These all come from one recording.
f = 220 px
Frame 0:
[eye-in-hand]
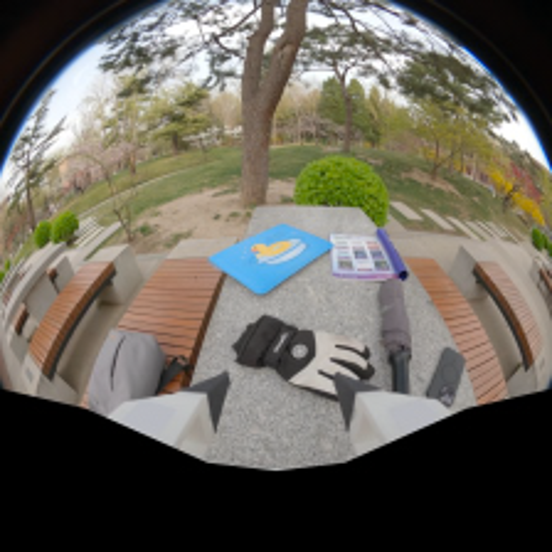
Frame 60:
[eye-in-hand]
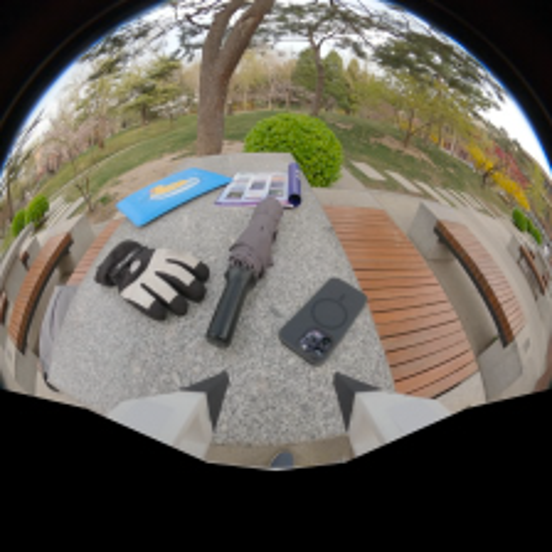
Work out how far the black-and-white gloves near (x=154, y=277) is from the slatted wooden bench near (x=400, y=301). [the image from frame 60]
80.8 centimeters
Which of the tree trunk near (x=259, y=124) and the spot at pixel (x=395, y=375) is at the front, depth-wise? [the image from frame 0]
It looks like the spot at pixel (x=395, y=375) is nearer.
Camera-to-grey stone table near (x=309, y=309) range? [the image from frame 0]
Maybe 49.6 centimeters.
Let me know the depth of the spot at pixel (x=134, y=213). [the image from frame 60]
The camera is 48.8 centimeters from the spot at pixel (x=134, y=213).
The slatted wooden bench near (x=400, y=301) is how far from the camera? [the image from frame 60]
I'd estimate 73.5 centimeters.
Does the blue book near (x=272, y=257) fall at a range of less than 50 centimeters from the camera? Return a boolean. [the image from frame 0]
False
